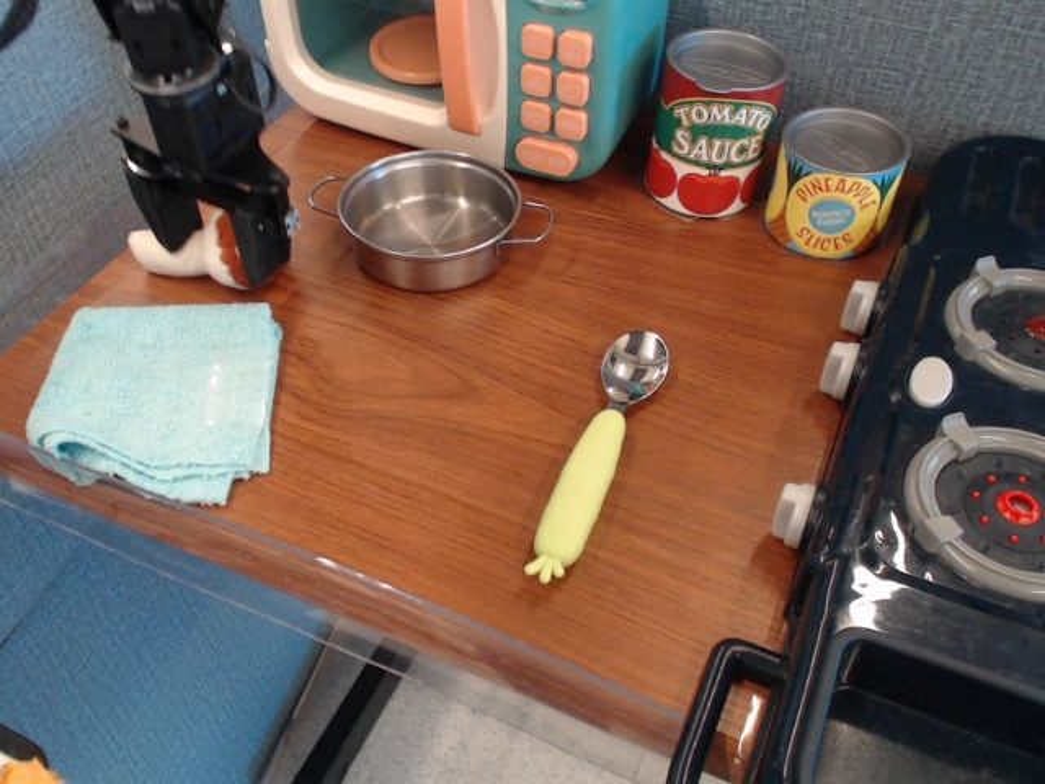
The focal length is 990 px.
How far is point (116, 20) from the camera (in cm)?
41.3
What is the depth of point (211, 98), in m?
0.450
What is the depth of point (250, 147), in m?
0.478
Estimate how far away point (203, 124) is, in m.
0.451
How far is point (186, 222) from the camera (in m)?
0.528
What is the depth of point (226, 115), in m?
0.463
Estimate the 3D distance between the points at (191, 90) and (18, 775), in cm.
28.9
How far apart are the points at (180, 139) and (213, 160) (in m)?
0.017
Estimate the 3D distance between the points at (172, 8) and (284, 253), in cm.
13.9
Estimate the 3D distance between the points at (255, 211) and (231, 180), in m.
0.018
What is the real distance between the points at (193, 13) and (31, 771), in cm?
30.9
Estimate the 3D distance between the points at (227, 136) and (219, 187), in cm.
2.9
